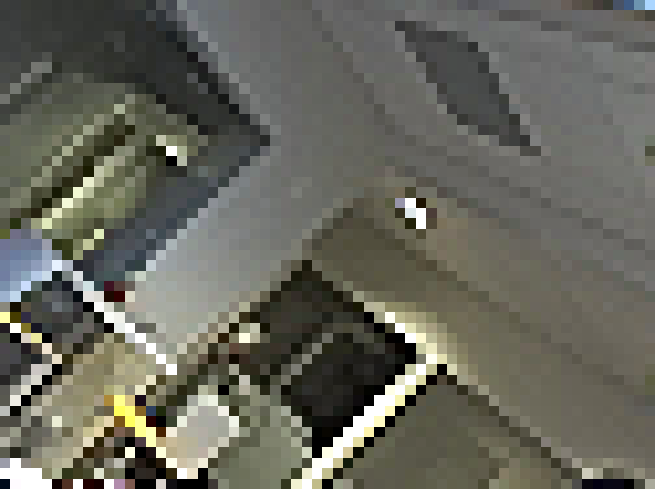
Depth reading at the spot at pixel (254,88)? 16.4 feet
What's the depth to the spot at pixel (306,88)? 16.9 feet
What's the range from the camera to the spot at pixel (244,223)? 16.9 feet
